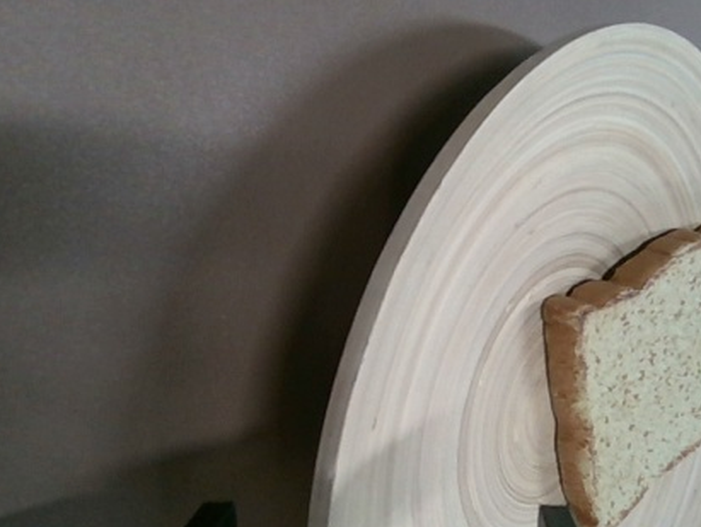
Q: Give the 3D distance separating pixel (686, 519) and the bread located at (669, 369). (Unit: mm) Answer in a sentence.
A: The distance of pixel (686, 519) from the bread located at (669, 369) is about 108 millimeters.
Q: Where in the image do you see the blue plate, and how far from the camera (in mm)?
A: I don't see any blue plate in this image.
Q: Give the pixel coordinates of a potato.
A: I can't find the potato in this picture.
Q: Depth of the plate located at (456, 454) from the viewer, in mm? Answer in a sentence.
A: Along the camera's viewing axis, the plate located at (456, 454) is 227 millimeters out.
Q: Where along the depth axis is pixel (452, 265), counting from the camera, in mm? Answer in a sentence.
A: Pixel (452, 265) lies at roughly 195 millimeters from the camera.
